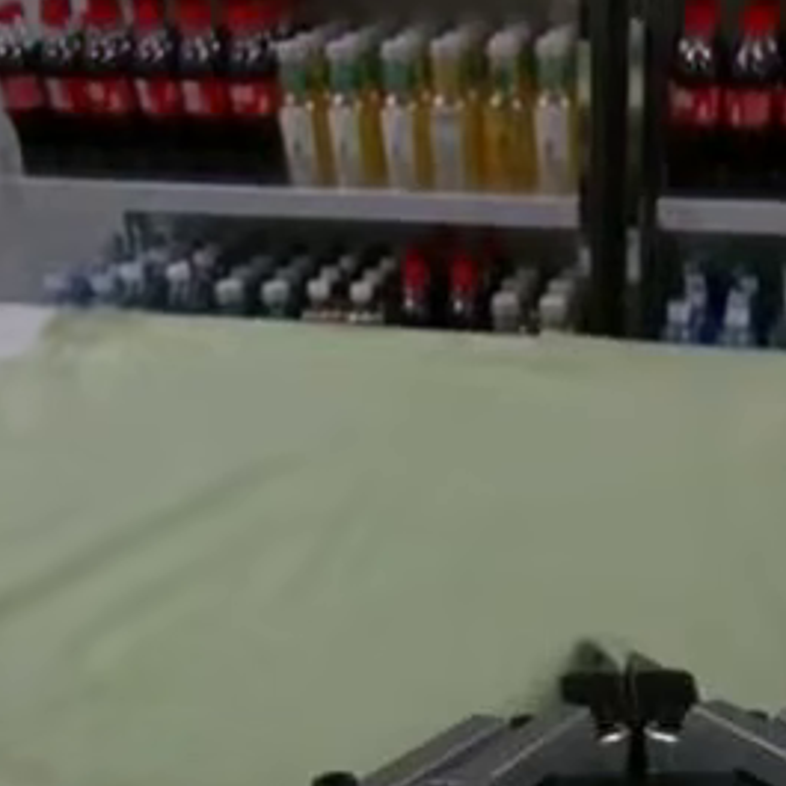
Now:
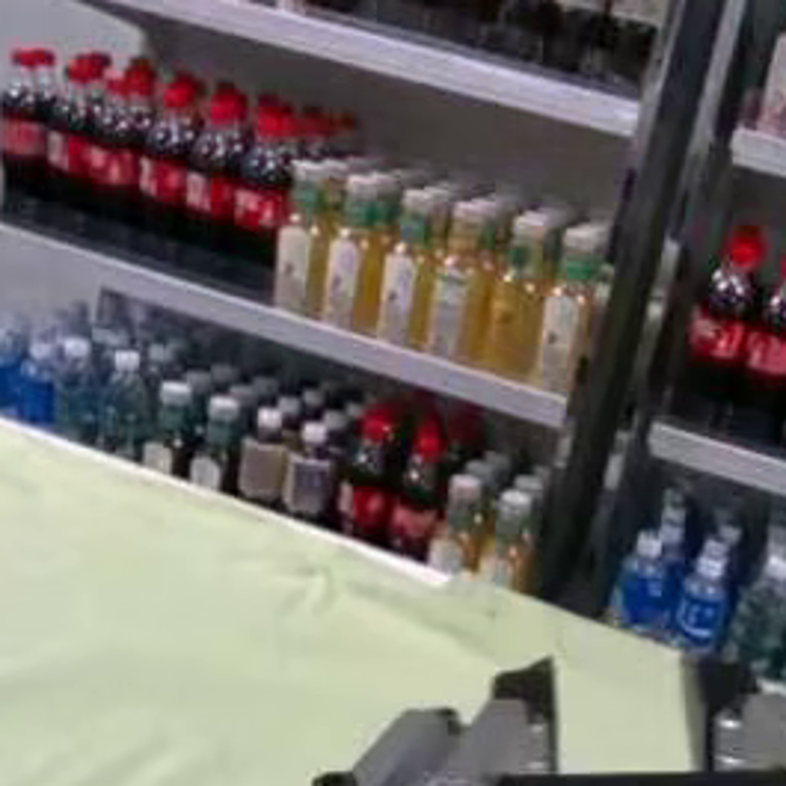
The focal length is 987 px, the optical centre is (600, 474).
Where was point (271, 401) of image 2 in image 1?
[314, 274]
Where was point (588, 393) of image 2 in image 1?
[592, 190]
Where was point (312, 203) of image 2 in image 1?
[300, 79]
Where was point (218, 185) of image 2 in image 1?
[211, 86]
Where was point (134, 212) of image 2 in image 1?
[144, 133]
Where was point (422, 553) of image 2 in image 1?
hidden
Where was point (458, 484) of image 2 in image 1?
[498, 303]
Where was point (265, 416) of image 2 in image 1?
[314, 287]
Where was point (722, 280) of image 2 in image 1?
[688, 49]
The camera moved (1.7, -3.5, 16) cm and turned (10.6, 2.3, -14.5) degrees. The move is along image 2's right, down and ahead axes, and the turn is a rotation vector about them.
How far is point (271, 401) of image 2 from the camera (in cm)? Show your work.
Match in image 1: (314, 274)
Lens distortion: small
Corrected for the turn = (314, 274) rotated by (-10.6, -2.3, 14.5) degrees = (315, 387)
Parallax in x = 315 − 271 = 44 px
Pixels from centre = 315 − 600 = -285 px
Depth = (focal length × move right − pixels from centre × move ahead) / parallax = (987 × 1.7 − (-285) × 16) / 44 = (1677.9 − (-4560)) / 44 = 6237.9 / 44 = 141.8 cm
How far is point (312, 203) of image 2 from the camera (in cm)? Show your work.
Match in image 1: (300, 79)
Lens distortion: small
Corrected for the turn = (300, 79) rotated by (-10.6, -2.3, 14.5) degrees = (357, 211)
Parallax in x = 357 − 312 = 45 px
Pixels from centre = 357 − 600 = -243 px
Depth = (focal length × move right − pixels from centre × move ahead) / parallax = (987 × 1.7 − (-243) × 16) / 45 = (1677.9 − (-3888)) / 45 = 5565.9 / 45 = 123.7 cm
